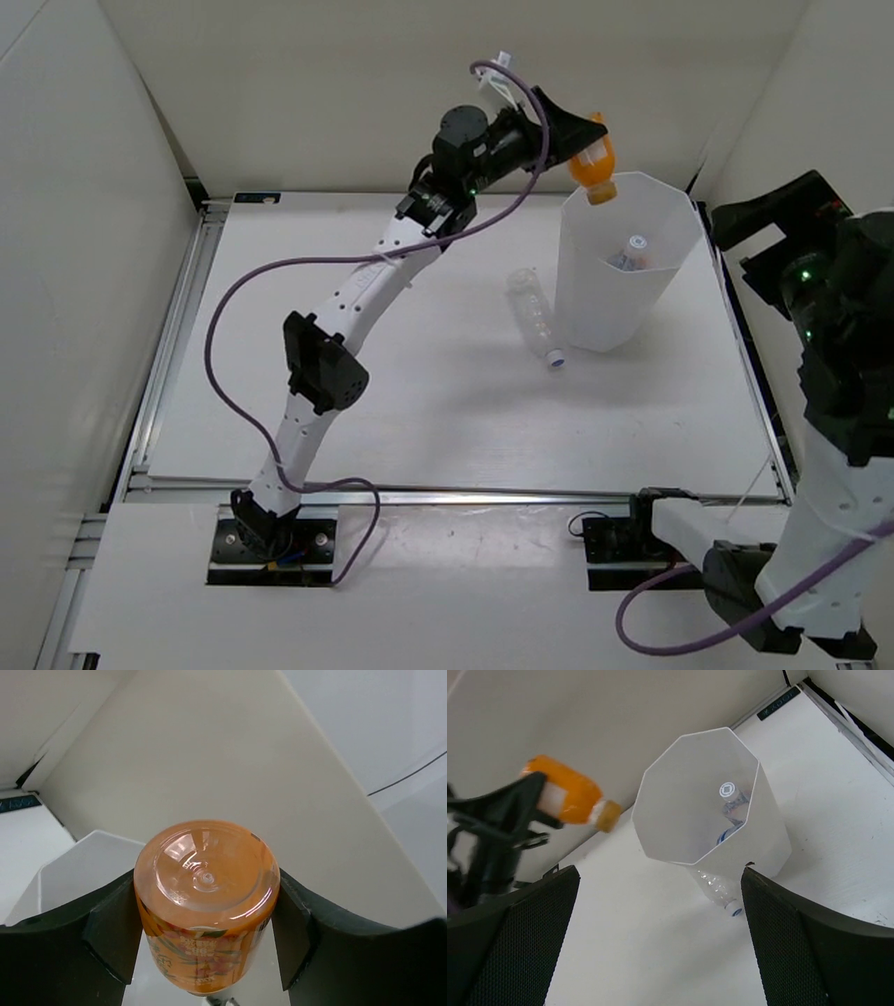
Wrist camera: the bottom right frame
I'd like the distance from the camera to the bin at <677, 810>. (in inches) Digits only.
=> 21.1
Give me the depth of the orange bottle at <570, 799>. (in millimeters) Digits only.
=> 319
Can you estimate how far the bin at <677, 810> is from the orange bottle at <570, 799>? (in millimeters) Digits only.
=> 254
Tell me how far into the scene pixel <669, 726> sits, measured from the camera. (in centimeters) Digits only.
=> 72.6
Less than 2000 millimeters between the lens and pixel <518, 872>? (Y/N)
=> Y.
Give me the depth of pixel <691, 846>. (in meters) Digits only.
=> 0.561
